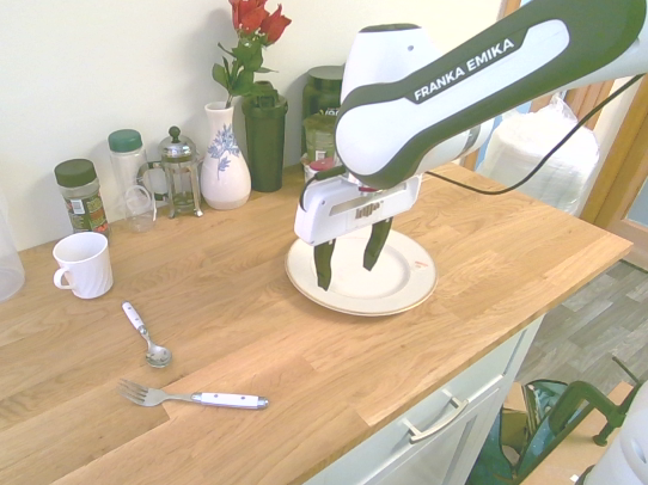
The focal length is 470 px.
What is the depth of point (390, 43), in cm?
48.4
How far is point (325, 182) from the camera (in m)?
0.577
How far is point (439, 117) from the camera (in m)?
0.379
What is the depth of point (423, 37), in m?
0.486
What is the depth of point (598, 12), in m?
0.291
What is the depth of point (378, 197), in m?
0.630
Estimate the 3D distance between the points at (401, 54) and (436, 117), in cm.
14.5
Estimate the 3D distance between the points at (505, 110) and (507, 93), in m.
0.015
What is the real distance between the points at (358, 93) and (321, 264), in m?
0.281
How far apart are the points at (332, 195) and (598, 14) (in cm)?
31.8
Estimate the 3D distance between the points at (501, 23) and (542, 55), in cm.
3.8
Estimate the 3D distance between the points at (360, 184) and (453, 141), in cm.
14.6
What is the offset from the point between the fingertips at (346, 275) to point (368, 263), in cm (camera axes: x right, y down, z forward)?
3.7, -1.8, 1.0
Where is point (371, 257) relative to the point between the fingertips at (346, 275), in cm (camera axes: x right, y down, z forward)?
3.8, -2.7, 0.1
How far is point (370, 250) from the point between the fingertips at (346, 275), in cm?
5.2
